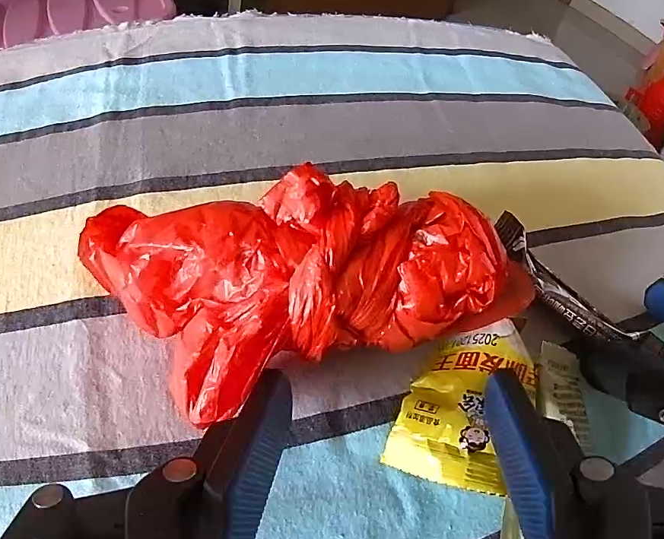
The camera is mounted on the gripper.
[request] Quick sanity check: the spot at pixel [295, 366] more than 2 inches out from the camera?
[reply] yes
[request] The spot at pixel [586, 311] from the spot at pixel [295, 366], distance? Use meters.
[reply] about 0.106 meters
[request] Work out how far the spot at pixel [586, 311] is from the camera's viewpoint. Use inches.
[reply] about 6.0 inches
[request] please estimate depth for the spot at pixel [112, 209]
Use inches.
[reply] about 5.0 inches
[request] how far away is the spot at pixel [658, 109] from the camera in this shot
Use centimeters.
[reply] about 88.5 centimeters
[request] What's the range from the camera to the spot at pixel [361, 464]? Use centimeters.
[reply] about 12.7 centimeters
